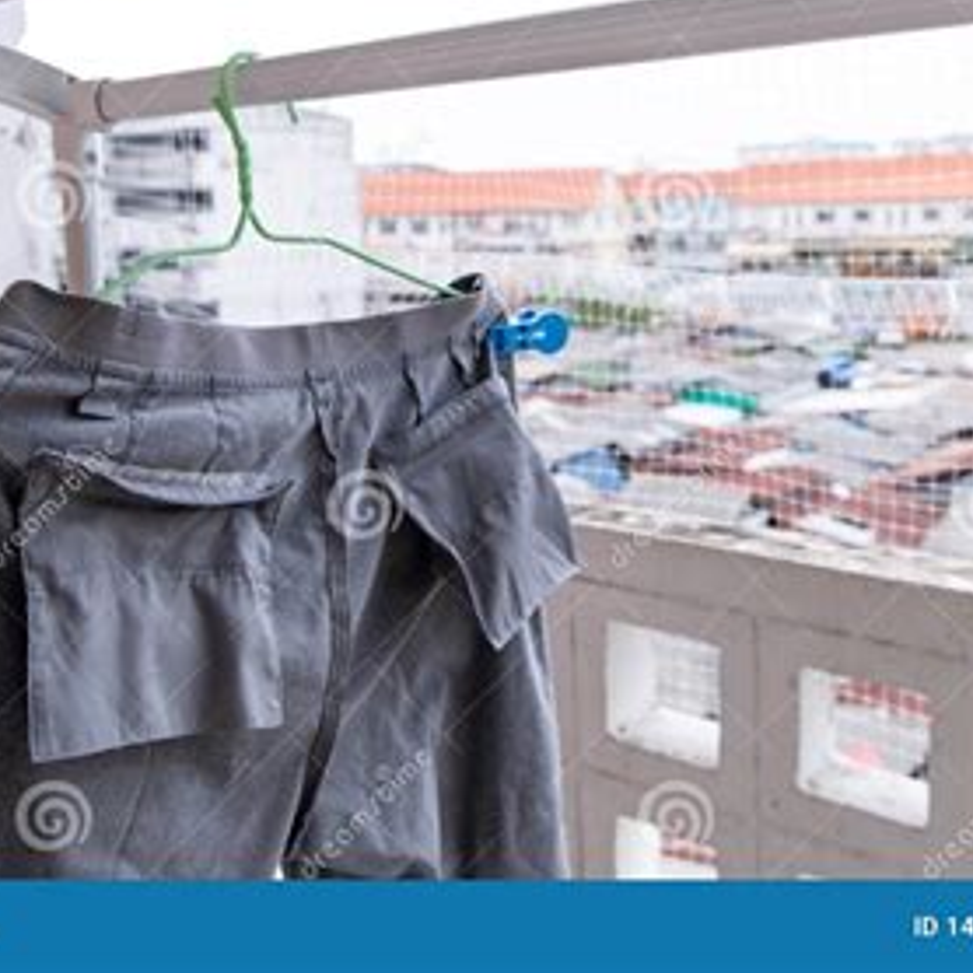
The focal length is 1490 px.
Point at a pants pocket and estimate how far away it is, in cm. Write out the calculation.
Position in the image: (145, 603)
Opposite edges: (145, 467), (148, 740)
Span in the image = √((148 − 145)² + (740 − 467)²) = 273 px
Actual span ≈ 18.0 cm
Depth = focal length × actual span ÷ span in the image = 1490 × 18.0 ÷ 273 = 98.2 cm
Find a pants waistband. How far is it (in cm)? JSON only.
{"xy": [232, 341], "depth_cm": 103.1}
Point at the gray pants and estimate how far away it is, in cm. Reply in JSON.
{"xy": [201, 610], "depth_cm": 101.0}
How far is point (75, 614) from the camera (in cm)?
95.3
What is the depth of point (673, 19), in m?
0.877
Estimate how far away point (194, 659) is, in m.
1.001
